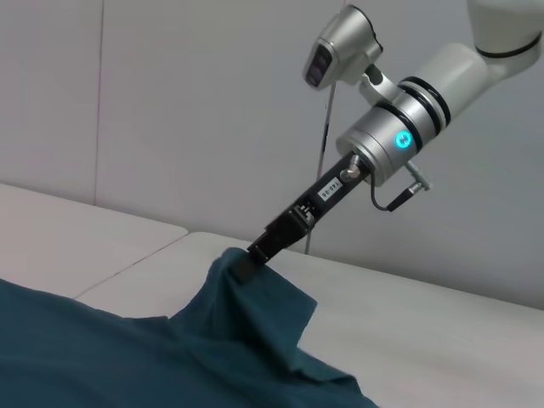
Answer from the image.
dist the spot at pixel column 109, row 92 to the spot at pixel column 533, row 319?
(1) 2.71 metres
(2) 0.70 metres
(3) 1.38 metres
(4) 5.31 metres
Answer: 2
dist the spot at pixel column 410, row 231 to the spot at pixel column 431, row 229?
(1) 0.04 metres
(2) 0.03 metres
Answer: 2
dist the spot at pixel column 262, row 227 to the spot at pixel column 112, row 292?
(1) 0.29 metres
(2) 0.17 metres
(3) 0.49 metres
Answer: 1
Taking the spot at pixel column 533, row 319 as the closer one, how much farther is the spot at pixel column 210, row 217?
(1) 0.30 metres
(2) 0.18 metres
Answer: 2
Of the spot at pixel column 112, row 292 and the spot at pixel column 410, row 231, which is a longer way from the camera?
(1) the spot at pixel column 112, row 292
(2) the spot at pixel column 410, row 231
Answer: 2
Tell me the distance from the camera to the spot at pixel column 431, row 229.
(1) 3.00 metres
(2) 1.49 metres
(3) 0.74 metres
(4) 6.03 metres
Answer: 3
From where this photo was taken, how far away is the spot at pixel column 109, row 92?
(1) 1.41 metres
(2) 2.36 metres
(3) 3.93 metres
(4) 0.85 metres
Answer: 4
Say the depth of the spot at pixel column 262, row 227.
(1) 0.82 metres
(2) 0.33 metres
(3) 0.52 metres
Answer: 1
